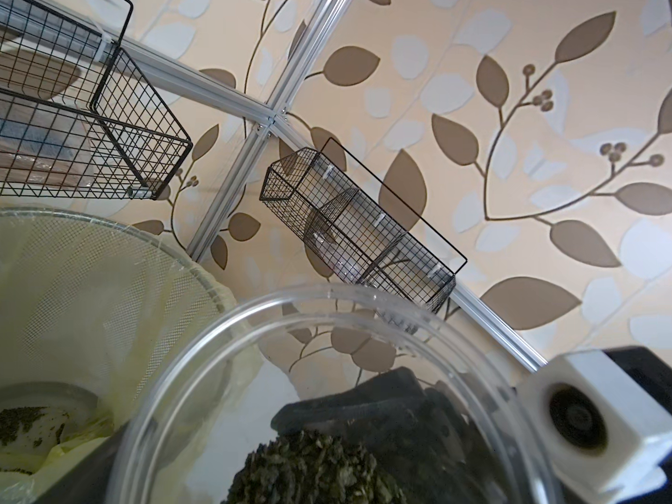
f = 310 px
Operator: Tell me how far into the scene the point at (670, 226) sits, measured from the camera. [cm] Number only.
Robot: 51.4
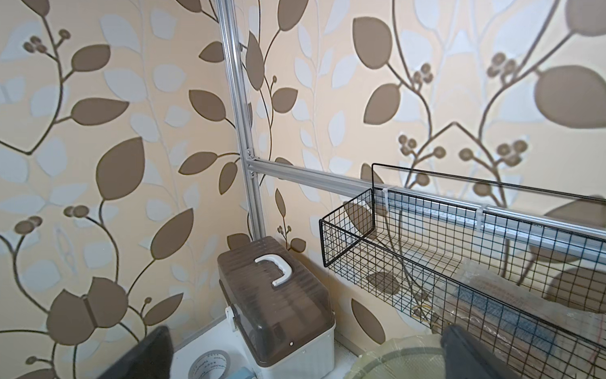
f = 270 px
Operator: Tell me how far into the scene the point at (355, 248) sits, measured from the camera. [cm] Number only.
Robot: 58.1
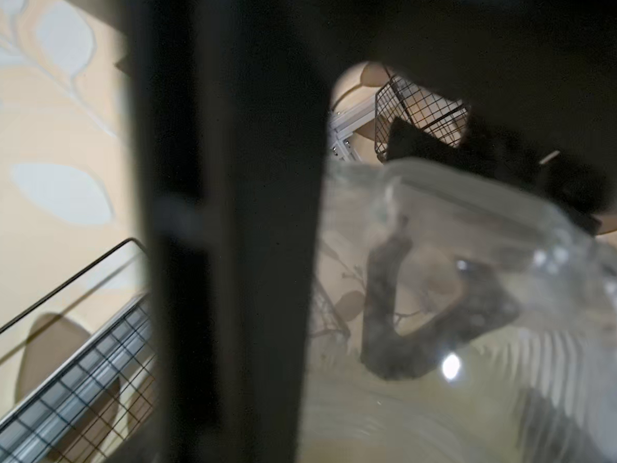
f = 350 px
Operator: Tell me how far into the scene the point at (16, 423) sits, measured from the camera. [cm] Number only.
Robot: 26.2
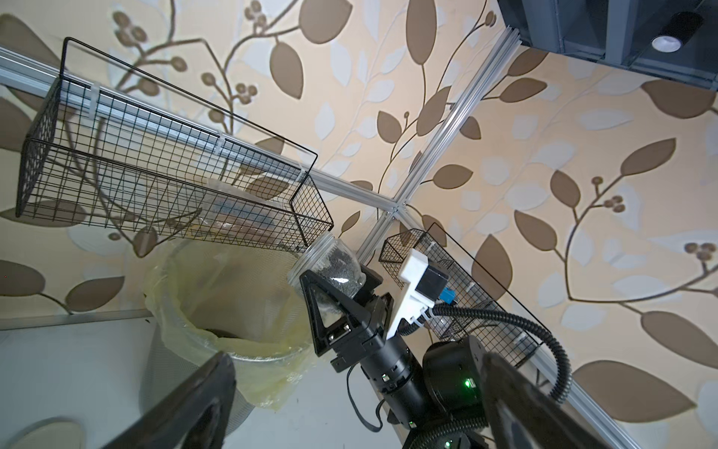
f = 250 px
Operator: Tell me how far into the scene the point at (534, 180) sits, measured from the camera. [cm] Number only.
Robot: 58.8
